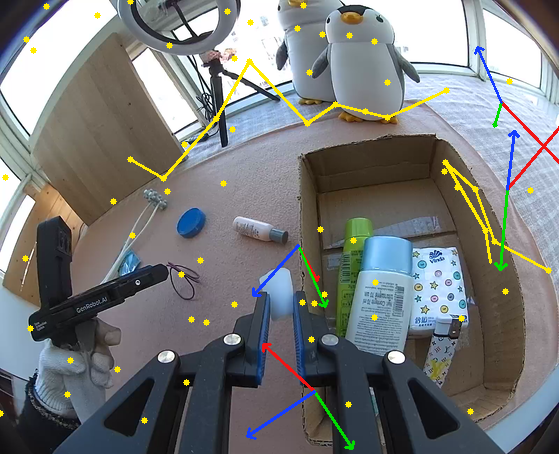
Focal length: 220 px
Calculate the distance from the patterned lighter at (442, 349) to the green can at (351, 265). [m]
0.11 metres

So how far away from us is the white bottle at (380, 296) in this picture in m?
0.14 metres

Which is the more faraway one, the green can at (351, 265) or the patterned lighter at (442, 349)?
the green can

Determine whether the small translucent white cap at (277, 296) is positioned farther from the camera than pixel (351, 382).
yes

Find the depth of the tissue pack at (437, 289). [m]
0.13 metres

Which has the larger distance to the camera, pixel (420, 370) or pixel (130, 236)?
pixel (130, 236)

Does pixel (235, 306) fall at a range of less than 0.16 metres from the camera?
no

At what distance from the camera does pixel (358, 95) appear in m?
0.26 metres

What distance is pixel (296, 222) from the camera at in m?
0.26 metres

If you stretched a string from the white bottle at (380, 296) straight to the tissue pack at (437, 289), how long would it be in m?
0.05 metres

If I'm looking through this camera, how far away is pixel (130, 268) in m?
0.33 metres

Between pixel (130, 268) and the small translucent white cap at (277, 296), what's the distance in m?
0.35 metres

